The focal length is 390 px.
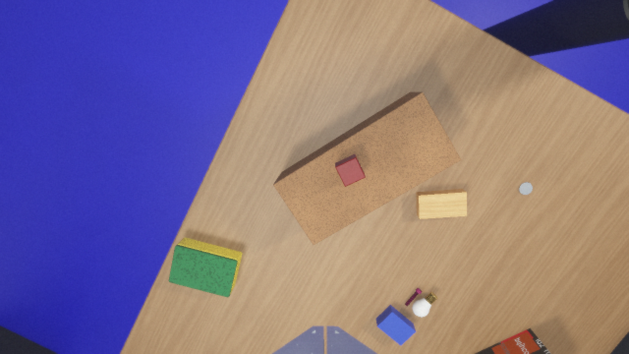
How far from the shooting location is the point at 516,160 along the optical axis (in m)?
0.546

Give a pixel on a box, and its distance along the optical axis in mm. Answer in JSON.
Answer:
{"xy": [383, 159], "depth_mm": 474}

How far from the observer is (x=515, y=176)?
1.807 feet

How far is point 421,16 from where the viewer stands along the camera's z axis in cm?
51.2

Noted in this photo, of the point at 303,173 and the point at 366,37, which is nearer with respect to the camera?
the point at 303,173

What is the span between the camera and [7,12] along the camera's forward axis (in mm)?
1229

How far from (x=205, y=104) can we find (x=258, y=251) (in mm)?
795

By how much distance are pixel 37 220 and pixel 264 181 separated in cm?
122.9

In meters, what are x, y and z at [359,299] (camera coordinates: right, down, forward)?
(0.070, 0.192, 0.605)

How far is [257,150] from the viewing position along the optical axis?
22.16 inches

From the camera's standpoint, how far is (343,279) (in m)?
0.599

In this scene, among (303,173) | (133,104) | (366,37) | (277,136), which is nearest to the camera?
(303,173)

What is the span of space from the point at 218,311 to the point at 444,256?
1.202 ft

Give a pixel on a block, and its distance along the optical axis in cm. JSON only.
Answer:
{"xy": [350, 170], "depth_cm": 45.2}

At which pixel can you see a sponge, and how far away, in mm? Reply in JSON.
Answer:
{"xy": [204, 266], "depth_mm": 568}

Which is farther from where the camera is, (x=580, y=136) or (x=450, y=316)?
(x=450, y=316)

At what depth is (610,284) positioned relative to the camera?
1.896ft

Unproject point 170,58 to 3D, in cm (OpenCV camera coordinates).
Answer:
(-45.9, -37.8, 123.2)

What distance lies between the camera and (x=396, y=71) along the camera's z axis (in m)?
0.529

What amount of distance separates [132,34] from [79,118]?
0.336 m

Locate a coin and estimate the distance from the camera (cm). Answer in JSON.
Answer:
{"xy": [525, 188], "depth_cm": 55.2}

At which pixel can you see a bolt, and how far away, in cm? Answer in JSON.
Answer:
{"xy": [413, 296], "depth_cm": 59.2}
